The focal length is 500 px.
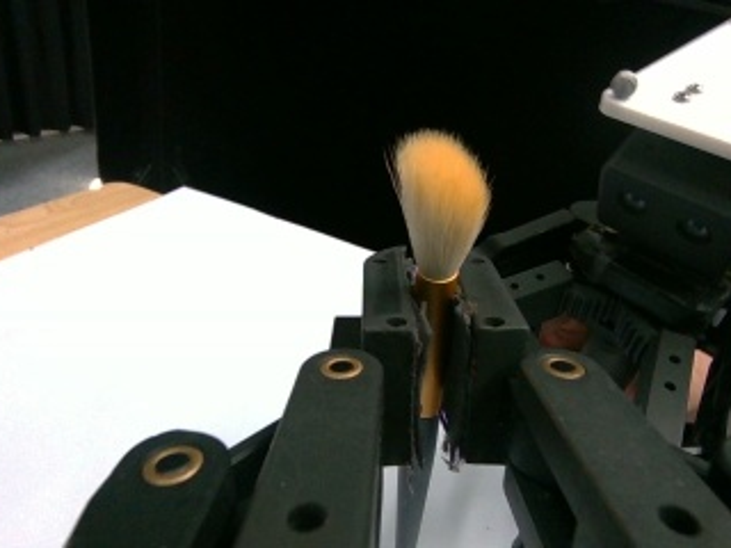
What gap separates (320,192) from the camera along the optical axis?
1.203m

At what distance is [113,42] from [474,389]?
1.459 m

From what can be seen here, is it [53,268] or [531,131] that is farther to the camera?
[531,131]

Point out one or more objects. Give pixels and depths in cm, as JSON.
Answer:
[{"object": "makeup brush", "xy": [442, 229], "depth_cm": 8.6}]

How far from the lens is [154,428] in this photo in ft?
0.960

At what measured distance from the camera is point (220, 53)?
118.6cm

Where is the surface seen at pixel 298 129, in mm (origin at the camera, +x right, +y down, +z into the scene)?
(-157, -340, 1164)

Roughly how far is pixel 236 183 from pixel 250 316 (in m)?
1.002

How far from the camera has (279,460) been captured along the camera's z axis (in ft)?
0.182

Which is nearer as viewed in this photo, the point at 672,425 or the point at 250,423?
the point at 672,425

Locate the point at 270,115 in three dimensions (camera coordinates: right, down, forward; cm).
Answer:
(-22.5, -37.9, 118.7)

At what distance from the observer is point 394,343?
7.9cm

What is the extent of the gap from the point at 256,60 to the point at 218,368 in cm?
98.9

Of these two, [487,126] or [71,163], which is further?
[71,163]

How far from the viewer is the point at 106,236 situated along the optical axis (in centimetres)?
46.4

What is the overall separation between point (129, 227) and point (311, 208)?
2.514ft

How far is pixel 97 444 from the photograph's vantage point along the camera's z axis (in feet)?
0.905

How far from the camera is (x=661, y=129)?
0.467 ft
